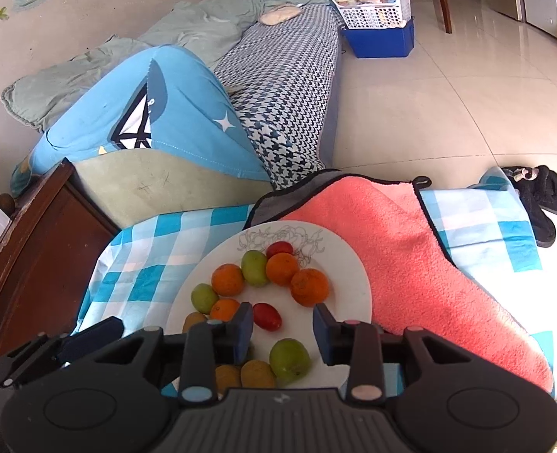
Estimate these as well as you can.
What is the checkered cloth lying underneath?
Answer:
The plate of fruit
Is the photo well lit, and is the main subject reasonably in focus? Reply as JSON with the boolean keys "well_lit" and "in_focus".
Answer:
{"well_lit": true, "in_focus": true}
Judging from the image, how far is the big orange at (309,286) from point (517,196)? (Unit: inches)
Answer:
9.8
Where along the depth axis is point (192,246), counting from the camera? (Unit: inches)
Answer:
14.6
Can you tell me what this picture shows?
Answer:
A black gripper reaches over a white plate of small orange, green, red and brownish fruits set on a blue-and-white checkered cloth, with a coral-red fabric beside it and a tiled floor in the background.
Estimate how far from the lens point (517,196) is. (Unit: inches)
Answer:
9.1
